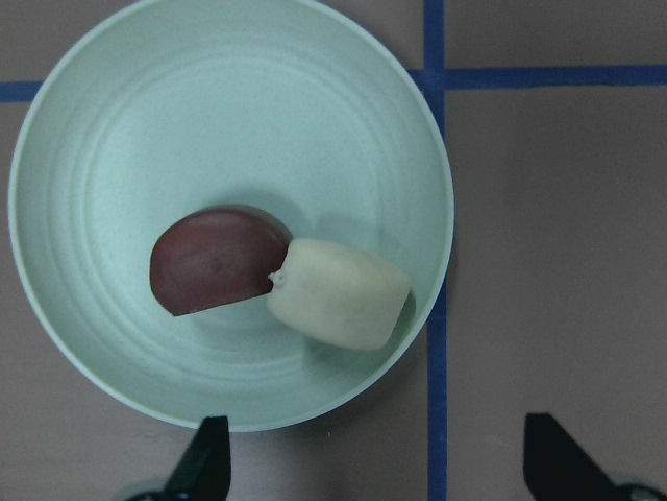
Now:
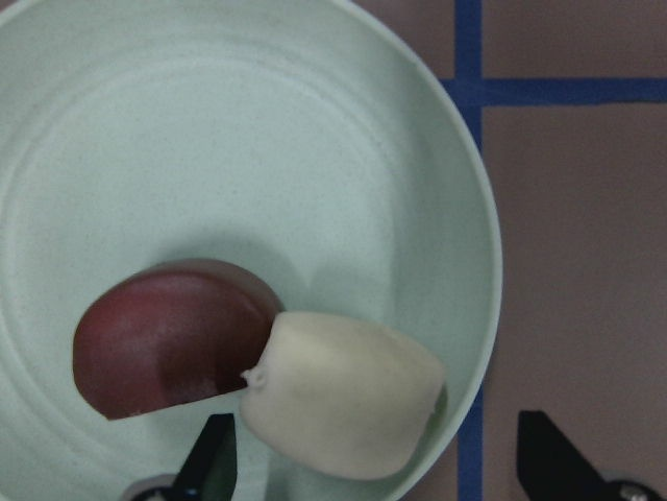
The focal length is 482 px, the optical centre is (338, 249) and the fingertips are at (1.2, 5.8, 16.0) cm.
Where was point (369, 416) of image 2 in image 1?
[354, 301]
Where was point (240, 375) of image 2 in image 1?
[267, 277]
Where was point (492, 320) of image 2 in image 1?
[446, 247]
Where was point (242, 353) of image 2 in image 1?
[268, 267]
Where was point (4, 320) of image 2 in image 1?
[89, 254]
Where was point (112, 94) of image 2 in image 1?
[169, 84]
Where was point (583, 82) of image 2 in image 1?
[521, 71]
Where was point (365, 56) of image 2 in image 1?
[355, 54]
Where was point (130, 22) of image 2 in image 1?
[184, 30]
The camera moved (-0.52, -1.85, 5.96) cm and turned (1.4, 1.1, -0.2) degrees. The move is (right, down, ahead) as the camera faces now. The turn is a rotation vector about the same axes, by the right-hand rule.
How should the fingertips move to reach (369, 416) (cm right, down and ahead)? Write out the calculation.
Match in image 1: (354, 301)
Lens distortion: small
With the camera's turn undone = (354, 301) rotated by (-1.4, -1.1, 0.2) degrees = (345, 313)
Disparity in y = 313 - 416 = -103 px
Pixels from centre = 313 - 249 = 64 px
Depth = (focal length * move down - pixels from centre * move ahead) / disparity = (482 * (-1.85) - 64 * 5.96) / (-103) = (-891.7 - 381.44) / (-103) = -1273.14 / (-103) = 12.4 cm
Right of the camera = (x - centre x) * depth / focal length = (369 - 338) * 12.4 / 482 = 0.8 cm
Down from the camera = (y - centre y) * depth / focal length = (416 - 249) * 12.4 / 482 = 4.3 cm
Offset = (right, down, depth) - fingertips = (0.8, 4.3, 12.4) - (1.2, 5.8, 16.0) = (-0.4, -1.5, -3.6) cm
Between the fingers? no
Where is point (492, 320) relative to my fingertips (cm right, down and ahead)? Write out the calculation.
Match in image 1: (446, 247)
Lens distortion: small
With the camera's turn undone = (446, 247) rotated by (-1.4, -1.1, 0.2) degrees = (436, 259)
Disparity in y = 259 - 320 = -61 px
Pixels from centre = 259 - 249 = 10 px
Depth = (focal length * move down - pixels from centre * move ahead) / disparity = (482 * (-1.85) - 10 * 5.96) / (-61) = (-891.7 - 59.6) / (-61) = -951.3 / (-61) = 15.6 cm
Right of the camera = (x - centre x) * depth / focal length = (492 - 338) * 15.6 / 482 = 5.0 cm
Down from the camera = (y - centre y) * depth / focal length = (320 - 249) * 15.6 / 482 = 2.3 cm
Offset = (right, down, depth) - fingertips = (5.0, 2.3, 15.6) - (1.2, 5.8, 16.0) = (3.8, -3.5, -0.4) cm
Between the fingers? no
